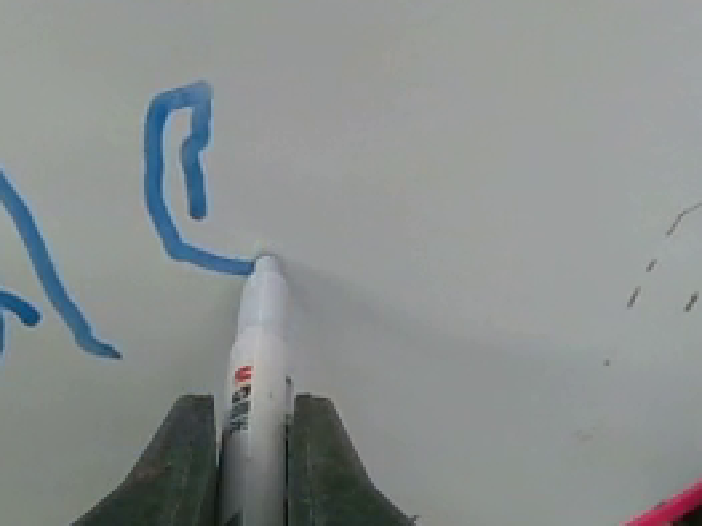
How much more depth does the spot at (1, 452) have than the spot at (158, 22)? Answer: 0.027 m
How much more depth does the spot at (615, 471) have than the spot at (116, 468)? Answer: 0.034 m
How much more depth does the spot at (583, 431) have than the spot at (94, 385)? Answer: 0.036 m
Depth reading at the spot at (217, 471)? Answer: 0.112 m
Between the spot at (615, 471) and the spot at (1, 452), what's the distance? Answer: 0.132 m
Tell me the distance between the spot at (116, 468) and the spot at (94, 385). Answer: 0.020 m
